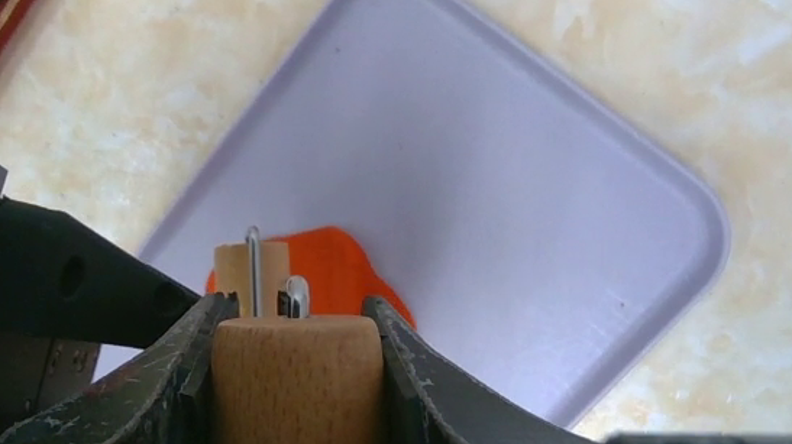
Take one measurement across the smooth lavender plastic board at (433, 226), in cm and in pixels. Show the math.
Physical size ≈ 22.6 cm
Edges: (260, 96), (624, 370)
Size in pixels = √((624 - 260)² + (370 - 96)²) = 456 px
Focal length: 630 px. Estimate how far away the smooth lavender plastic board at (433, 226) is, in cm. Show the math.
Depth = focal length · physical size / size in pixels = 630 · 22.6 / 456 = 31.2 cm
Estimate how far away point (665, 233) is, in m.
0.288
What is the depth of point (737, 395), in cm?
28.3
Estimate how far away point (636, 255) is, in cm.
29.2
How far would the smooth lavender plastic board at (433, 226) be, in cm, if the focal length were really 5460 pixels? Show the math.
Depth = focal length · physical size / size in pixels = 5460 · 22.6 / 456 = 270.6 cm
